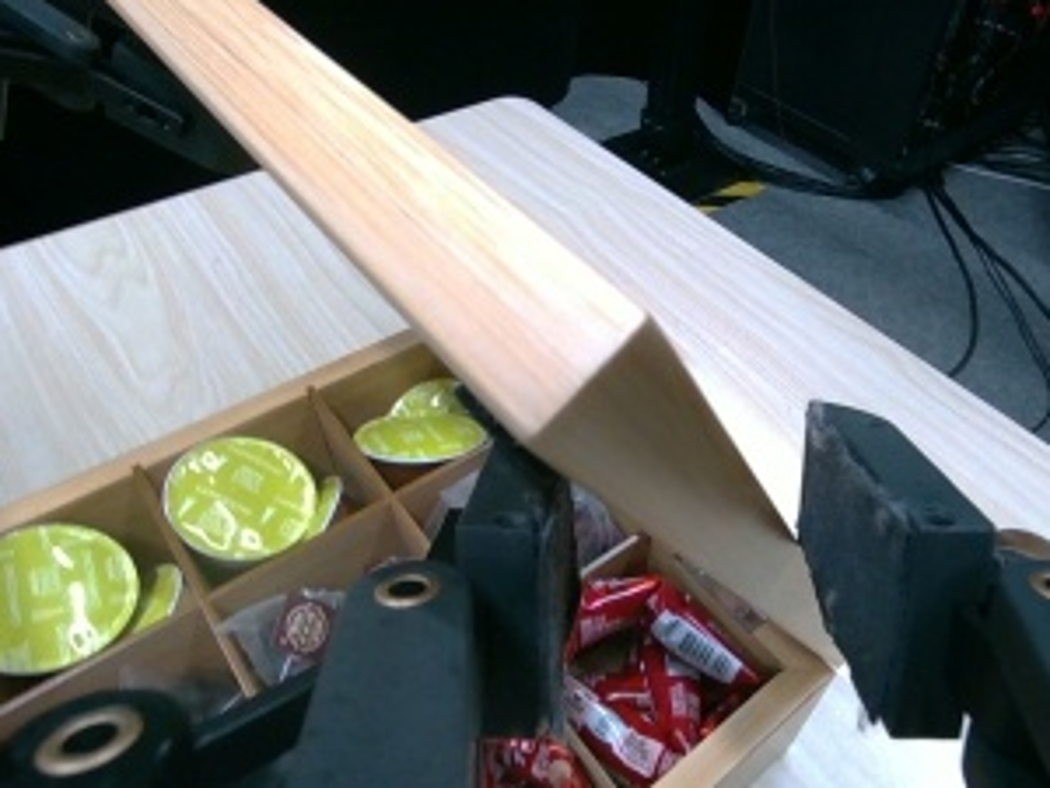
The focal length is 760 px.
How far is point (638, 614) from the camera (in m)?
0.264
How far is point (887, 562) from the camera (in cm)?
7.5
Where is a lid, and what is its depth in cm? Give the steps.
Pixel: (43, 586)
Endpoints: (40, 527), (40, 670)
Span in pixels = 670 - 527 = 143 px
Real span: about 5.1 cm
Distance from the camera = focal length * real span / span in pixels = 760 * 5.1 / 143 = 27.1 cm
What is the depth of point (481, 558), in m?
0.071
